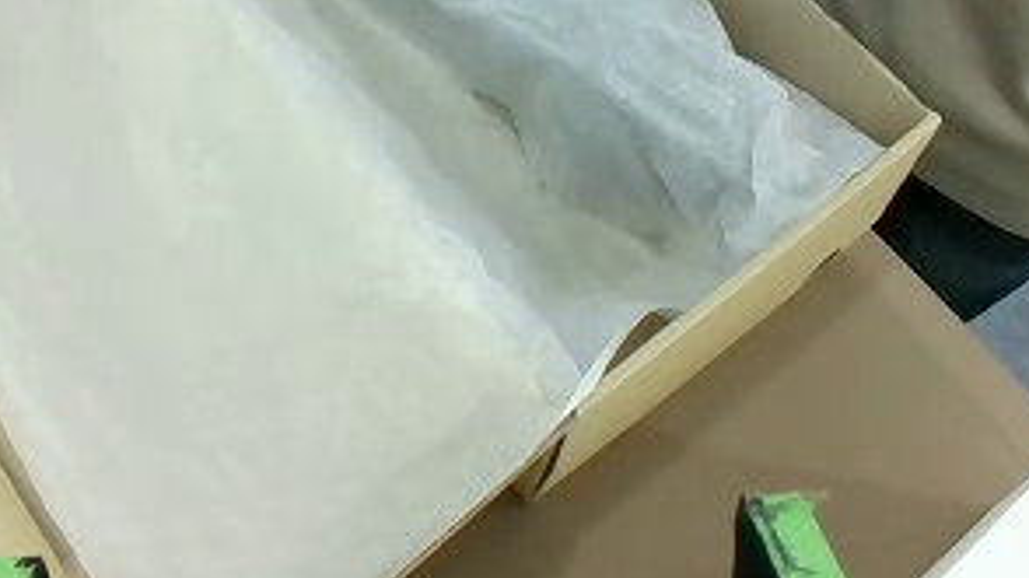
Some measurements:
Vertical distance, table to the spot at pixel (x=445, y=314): 0.119 meters
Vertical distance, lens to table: 0.525 meters
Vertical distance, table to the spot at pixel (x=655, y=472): 0.000 meters
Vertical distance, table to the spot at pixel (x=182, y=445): 0.051 meters
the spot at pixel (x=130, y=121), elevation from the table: 0.092 meters
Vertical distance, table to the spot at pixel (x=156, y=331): 0.064 meters
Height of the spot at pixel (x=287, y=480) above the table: 0.071 meters
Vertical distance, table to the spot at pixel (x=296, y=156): 0.117 meters
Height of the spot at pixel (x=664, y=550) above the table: 0.000 meters
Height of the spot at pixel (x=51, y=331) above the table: 0.039 meters
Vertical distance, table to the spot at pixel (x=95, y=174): 0.076 meters
